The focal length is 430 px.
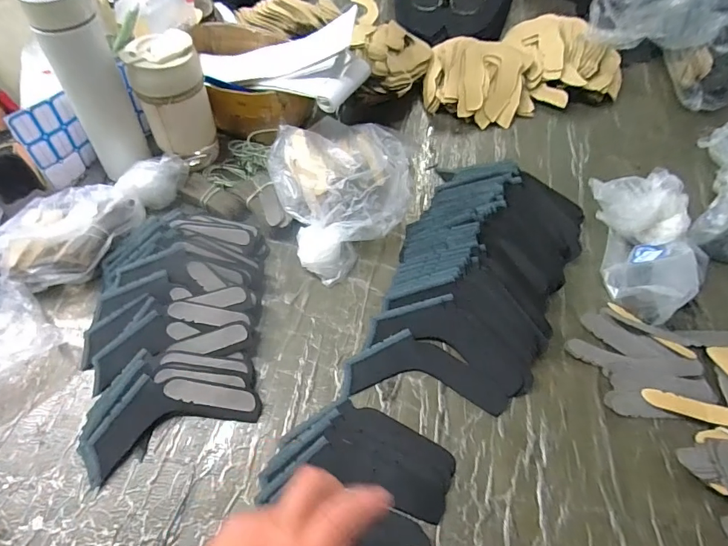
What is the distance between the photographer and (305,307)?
1.528 feet

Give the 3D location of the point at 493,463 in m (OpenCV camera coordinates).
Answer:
(0.111, 0.167, 0.391)

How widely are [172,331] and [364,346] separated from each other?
19.6 cm

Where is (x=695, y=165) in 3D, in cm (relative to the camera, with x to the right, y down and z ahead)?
(43.4, -14.2, 62.3)

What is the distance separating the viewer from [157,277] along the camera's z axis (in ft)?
1.422

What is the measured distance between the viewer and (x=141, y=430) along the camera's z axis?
37.0 centimetres

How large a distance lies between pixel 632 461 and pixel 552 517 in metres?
0.090

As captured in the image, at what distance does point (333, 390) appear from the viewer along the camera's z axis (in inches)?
16.41

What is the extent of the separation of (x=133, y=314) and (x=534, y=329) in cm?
40.3

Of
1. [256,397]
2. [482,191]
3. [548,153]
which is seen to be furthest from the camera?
[548,153]

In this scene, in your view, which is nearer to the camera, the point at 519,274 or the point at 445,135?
the point at 519,274

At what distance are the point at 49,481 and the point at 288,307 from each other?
26.6 cm

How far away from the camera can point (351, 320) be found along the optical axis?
461mm

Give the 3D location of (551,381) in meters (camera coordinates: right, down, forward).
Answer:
(0.177, 0.104, 0.436)

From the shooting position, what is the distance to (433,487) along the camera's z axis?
14.68 inches

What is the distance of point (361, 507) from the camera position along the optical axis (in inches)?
9.78

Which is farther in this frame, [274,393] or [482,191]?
[482,191]

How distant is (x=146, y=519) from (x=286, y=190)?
1.165 ft

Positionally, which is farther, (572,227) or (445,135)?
(445,135)

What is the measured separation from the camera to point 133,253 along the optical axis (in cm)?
45.0

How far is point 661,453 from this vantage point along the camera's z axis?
0.406 meters

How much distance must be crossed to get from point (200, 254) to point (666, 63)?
738 millimetres

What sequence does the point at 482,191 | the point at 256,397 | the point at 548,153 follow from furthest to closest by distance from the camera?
the point at 548,153 → the point at 482,191 → the point at 256,397
